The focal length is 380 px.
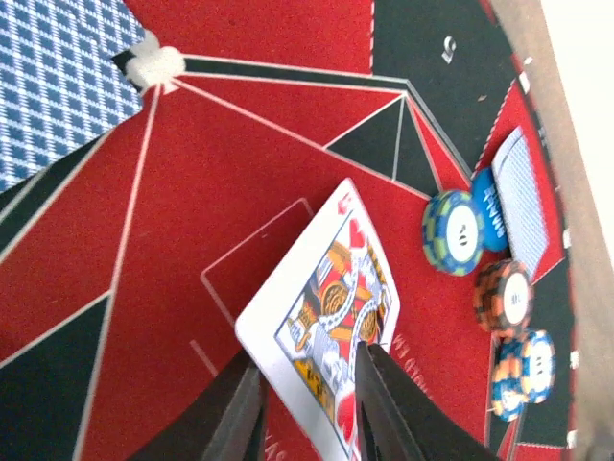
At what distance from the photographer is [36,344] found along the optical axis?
0.084 m

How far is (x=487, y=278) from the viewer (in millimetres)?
197

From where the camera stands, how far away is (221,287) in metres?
0.112

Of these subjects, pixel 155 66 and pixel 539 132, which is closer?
pixel 155 66

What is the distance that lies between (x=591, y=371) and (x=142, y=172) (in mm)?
397

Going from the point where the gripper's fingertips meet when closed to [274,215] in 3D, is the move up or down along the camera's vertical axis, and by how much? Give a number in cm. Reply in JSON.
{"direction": "up", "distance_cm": 3.9}

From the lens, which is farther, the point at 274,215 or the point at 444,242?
the point at 444,242

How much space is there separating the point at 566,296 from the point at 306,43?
281 millimetres

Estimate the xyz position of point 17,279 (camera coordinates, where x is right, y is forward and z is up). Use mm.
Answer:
(-64, 82, -11)

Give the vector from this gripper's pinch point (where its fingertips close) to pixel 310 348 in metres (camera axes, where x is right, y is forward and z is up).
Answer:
(0.000, 0.000, 0.004)

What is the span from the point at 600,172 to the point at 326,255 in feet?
1.270

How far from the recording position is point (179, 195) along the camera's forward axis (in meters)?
0.105

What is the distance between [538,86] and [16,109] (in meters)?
0.311

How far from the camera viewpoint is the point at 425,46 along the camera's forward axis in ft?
0.590

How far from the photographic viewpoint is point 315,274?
0.349ft

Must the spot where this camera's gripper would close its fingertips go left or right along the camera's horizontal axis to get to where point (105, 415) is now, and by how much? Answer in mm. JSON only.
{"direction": "left", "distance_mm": 51}

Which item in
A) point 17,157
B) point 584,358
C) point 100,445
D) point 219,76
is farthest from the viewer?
point 584,358

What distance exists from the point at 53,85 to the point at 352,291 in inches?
3.79

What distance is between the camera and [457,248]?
0.571 feet

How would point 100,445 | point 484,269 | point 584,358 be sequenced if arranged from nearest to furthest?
point 100,445
point 484,269
point 584,358

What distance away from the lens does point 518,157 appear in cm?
23.2

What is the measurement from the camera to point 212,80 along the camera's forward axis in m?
0.112

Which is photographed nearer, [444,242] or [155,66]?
[155,66]

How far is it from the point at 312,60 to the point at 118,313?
10.5 centimetres

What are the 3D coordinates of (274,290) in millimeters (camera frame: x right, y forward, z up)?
(-7, 89, -14)

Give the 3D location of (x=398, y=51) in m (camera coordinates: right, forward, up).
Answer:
(0.042, 0.167, 0.080)

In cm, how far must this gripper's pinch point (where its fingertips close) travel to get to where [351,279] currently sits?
3.7
